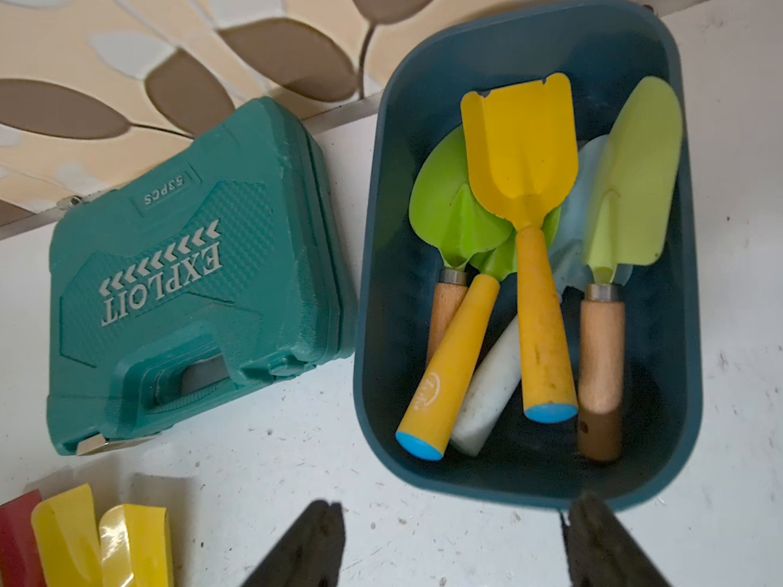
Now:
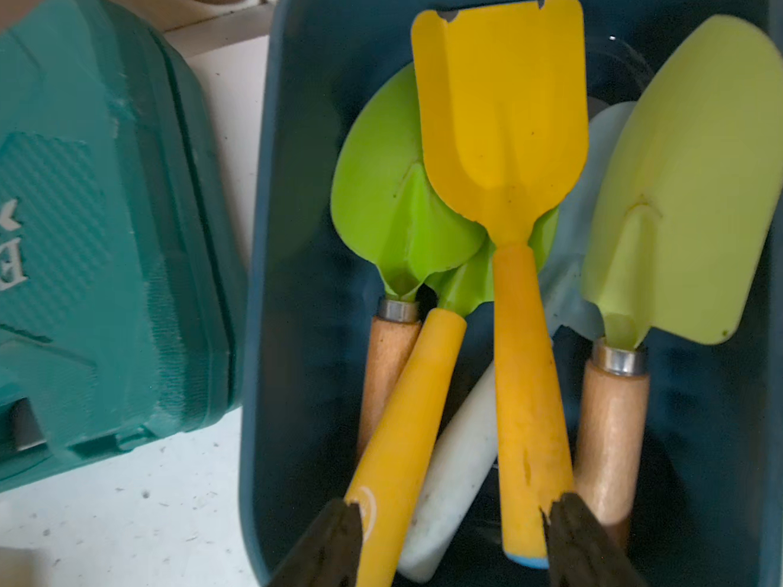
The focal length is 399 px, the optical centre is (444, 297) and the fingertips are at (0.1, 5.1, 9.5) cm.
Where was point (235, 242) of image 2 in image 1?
[342, 246]
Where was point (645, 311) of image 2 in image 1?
[614, 257]
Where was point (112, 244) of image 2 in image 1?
[276, 241]
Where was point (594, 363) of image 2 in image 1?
[586, 298]
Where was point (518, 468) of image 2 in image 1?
[531, 354]
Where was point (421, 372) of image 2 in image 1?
[469, 310]
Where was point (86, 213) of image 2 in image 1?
[261, 224]
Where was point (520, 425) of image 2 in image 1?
[532, 330]
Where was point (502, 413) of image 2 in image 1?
[521, 327]
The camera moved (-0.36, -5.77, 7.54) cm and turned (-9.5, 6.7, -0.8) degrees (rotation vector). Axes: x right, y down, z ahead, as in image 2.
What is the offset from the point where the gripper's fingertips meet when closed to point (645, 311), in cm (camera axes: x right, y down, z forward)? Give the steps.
Same point in image 1: (614, 257)
Lens distortion: small
Without the rotation = (614, 257) rotated by (9.5, -6.7, 0.8) degrees = (566, 194)
Shift in y = 194 - 311 = -117 px
Pixels from centre = 194 - 297 = -103 px
Depth = (focal length × move down - pixels from centre × move ahead) / shift = (399 × (-5.77) - (-103) × 7.54) / (-117) = (-2302.23 - (-776.62)) / (-117) = -1525.61 / (-117) = 13.0 cm
Right of the camera = (x - centre x) × depth / focal length = (645 - 444) × 13.0 / 399 = 6.5 cm
Down from the camera = (y - centre y) × depth / focal length = (311 - 297) × 13.0 / 399 = 0.5 cm
From the fingertips = (right, down, depth) - fingertips = (6.5, 0.5, 13.0) - (0.1, 5.1, 9.5) = (6.4, -4.6, 3.5) cm
Between the fingers? no
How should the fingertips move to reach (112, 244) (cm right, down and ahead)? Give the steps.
Same point in image 1: (276, 241)
Lens distortion: small
Without the rotation = (276, 241) rotated by (9.5, -6.7, 0.8) degrees = (211, 163)
Shift in x = 211 - 112 = 99 px
Pixels from centre = 211 - 444 = -233 px
Depth = (focal length × move right - pixels from centre × move ahead) / shift = (399 × (-0.36) - (-233) × 7.54) / 99 = (-143.64 - (-1756.82)) / 99 = 1613.18 / 99 = 16.3 cm
Right of the camera ≈ -13.7 cm
Down from the camera ≈ -2.0 cm
From the fingertips = (right, down, depth) - fingertips = (-13.7, -2.0, 16.3) - (0.1, 5.1, 9.5) = (-13.8, -7.1, 6.8) cm
Between the fingers? no
